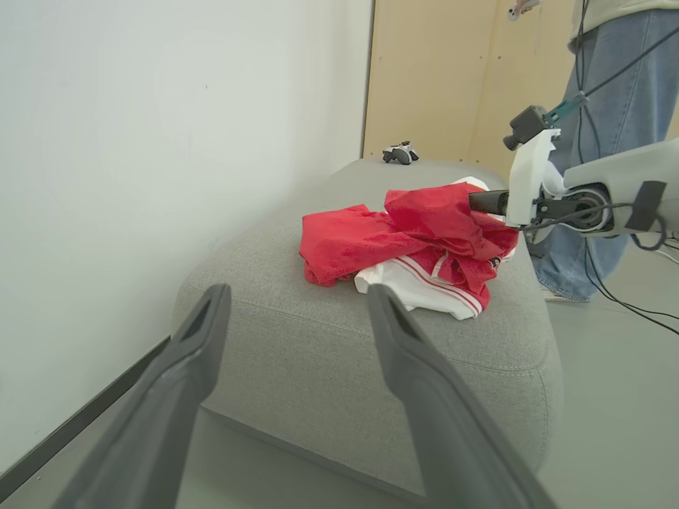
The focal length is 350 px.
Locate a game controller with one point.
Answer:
(399, 153)

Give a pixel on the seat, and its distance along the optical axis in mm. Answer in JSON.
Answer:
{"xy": [349, 353], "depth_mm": 450}

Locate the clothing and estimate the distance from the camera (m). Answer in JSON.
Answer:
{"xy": [419, 233], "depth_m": 0.466}

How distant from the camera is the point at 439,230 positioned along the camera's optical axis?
1.469ft

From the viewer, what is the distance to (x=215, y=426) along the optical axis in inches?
27.03

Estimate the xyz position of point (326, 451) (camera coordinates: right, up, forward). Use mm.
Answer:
(-20, -303, 513)

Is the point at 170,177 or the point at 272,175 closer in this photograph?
the point at 170,177

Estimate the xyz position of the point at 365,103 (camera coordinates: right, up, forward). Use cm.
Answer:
(15.7, 94.3, 219.6)

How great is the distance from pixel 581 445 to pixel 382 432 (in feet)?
1.72

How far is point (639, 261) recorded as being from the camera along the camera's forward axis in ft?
4.99

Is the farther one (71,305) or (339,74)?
(339,74)

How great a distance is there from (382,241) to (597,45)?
0.91 metres

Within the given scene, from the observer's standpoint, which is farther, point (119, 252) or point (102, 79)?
point (119, 252)

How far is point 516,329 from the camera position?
0.45 m

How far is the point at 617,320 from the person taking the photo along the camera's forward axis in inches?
44.11

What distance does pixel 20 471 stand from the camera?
53.9 centimetres

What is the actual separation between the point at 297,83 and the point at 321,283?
3.488ft

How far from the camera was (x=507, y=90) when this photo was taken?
2.00 m

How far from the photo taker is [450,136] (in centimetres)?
217.0

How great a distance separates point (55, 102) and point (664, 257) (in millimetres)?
2182
